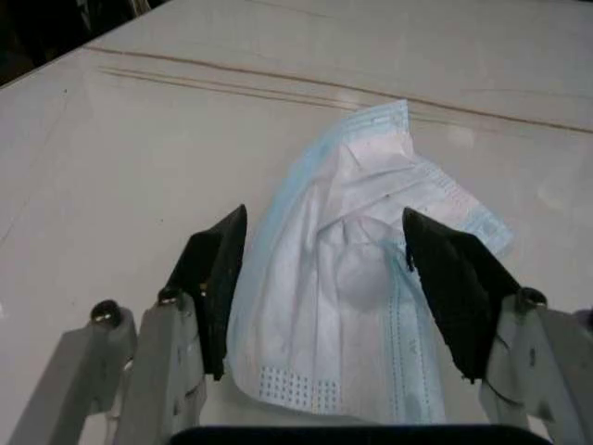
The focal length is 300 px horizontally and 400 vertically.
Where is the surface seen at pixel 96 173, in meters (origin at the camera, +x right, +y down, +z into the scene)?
(-0.116, -0.021, 0.175)

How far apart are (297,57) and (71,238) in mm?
212

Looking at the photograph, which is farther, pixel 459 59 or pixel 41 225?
pixel 459 59

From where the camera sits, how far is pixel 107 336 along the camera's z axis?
0.253ft

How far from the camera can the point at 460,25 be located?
34.6 cm

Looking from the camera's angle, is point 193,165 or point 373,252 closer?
point 373,252

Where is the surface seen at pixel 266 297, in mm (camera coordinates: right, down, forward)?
(-12, 24, 131)

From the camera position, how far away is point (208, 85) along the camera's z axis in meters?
0.241

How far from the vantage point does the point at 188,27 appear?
31.6cm

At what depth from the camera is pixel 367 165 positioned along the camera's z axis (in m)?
0.178

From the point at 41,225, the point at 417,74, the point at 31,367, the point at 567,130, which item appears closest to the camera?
the point at 31,367

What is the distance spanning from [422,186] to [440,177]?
1.5 centimetres

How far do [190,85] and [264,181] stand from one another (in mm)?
113

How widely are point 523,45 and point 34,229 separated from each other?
429 millimetres

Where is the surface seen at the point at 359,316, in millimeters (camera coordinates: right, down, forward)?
(28, 31, 130)

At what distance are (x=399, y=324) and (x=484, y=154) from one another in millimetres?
126

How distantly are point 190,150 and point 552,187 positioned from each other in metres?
0.223

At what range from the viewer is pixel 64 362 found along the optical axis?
0.069 m

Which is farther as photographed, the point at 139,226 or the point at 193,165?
the point at 193,165

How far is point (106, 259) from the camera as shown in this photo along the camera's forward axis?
0.458 feet

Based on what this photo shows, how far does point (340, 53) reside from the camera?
0.287 m

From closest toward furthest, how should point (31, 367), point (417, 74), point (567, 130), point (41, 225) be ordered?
1. point (31, 367)
2. point (41, 225)
3. point (567, 130)
4. point (417, 74)

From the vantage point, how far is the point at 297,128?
208mm
